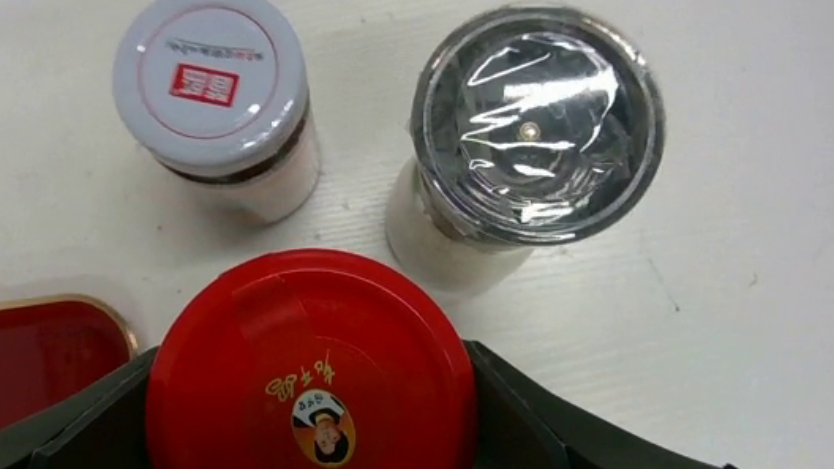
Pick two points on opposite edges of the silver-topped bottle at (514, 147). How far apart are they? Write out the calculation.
Actual size ~ 6.0 cm
Edge pixels: (455, 31), (563, 243)
Size in pixels = sqrt((563 - 455)**2 + (243 - 31)**2) = 238 px
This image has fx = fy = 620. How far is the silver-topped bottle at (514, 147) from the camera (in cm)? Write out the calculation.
Depth = focal length * actual size / size in pixels = 620 * 6.0 / 238 = 15.6 cm
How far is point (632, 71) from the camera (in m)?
0.15
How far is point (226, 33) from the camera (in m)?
0.20
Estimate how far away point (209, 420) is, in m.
0.12
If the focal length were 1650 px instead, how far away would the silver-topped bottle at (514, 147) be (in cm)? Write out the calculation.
Depth = focal length * actual size / size in pixels = 1650 * 6.0 / 238 = 41.6 cm
